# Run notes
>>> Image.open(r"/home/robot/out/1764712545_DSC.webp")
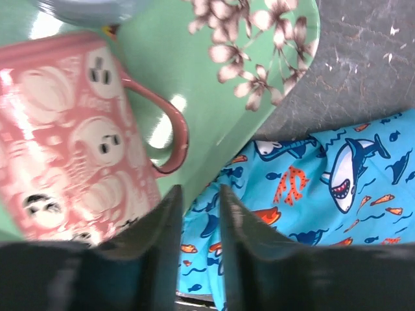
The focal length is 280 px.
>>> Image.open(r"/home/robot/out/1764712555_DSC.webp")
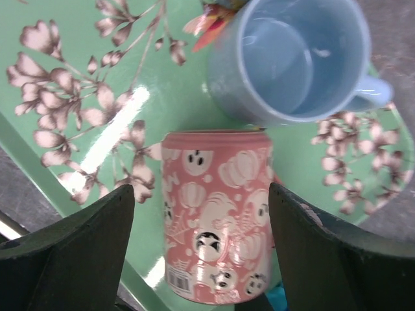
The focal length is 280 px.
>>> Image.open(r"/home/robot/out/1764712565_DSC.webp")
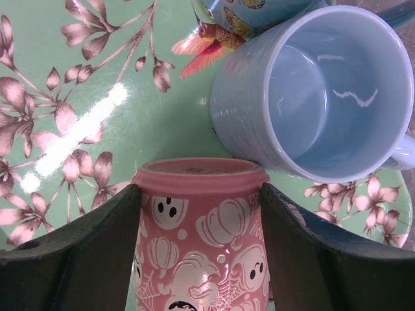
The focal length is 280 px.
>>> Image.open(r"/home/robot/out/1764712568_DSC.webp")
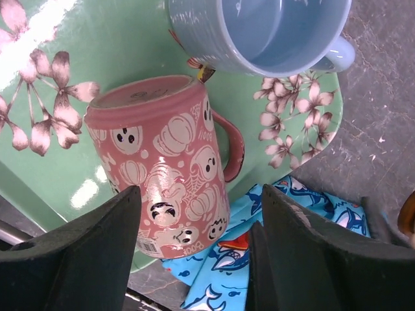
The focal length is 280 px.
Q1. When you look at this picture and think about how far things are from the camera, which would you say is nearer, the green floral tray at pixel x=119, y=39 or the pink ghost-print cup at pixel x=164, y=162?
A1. the pink ghost-print cup

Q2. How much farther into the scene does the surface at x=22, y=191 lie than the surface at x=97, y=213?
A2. 12.5 cm

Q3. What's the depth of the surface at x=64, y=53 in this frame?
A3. 20.3 cm

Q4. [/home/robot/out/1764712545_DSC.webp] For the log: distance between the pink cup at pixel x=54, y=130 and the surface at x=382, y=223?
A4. 33.0 cm

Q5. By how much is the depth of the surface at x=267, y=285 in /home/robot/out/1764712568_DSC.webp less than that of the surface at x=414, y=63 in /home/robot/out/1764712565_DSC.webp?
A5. 4.4 cm

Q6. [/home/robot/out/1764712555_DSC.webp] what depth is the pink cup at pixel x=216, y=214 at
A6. 18.2 cm

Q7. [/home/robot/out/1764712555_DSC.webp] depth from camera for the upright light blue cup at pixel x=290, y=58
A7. 25.8 cm

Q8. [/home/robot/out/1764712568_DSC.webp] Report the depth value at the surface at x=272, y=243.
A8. 12.5 cm

